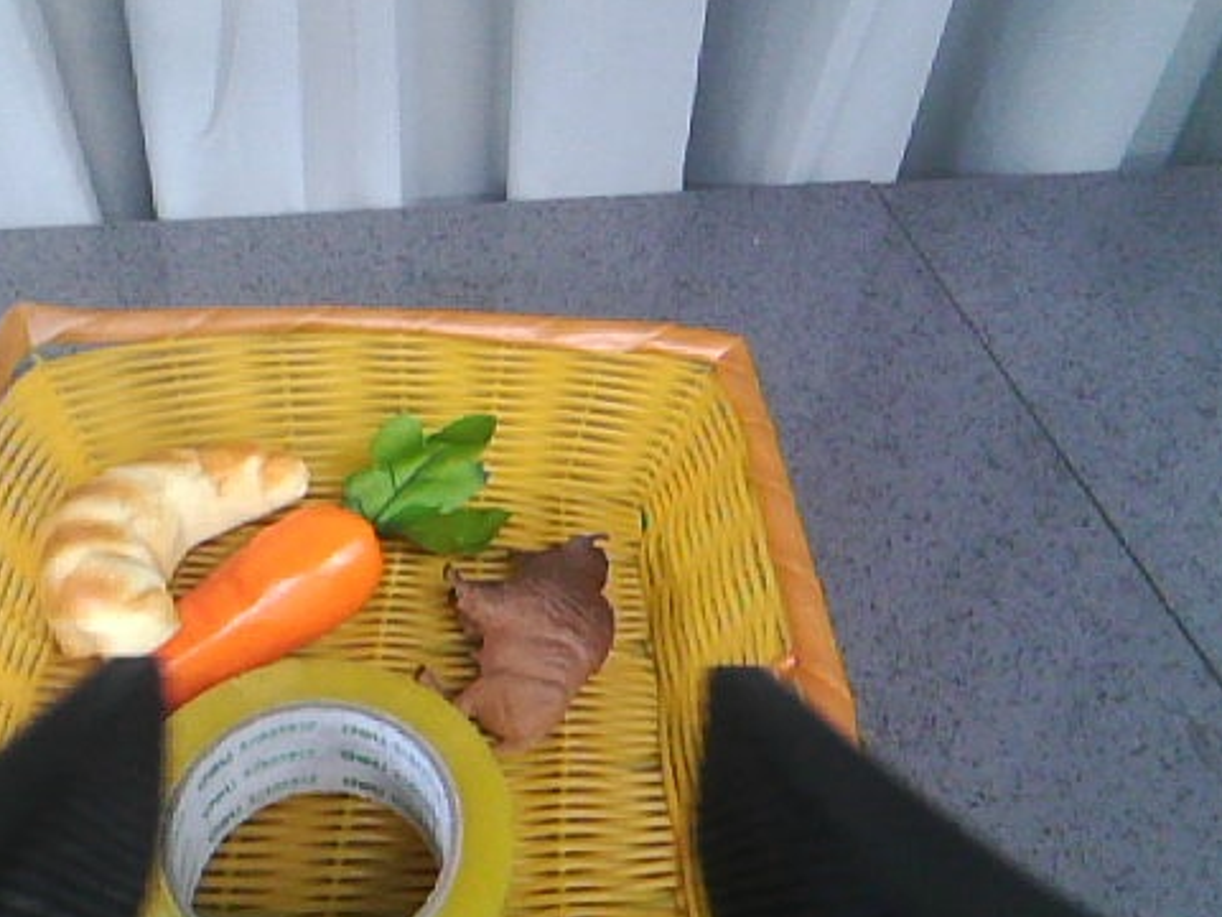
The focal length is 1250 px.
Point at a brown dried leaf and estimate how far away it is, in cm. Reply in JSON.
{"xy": [533, 638], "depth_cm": 41.8}
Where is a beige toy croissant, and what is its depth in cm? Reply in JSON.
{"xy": [143, 538], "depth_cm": 41.6}
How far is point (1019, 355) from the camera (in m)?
0.586
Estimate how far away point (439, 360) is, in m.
0.482
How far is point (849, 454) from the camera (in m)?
0.534
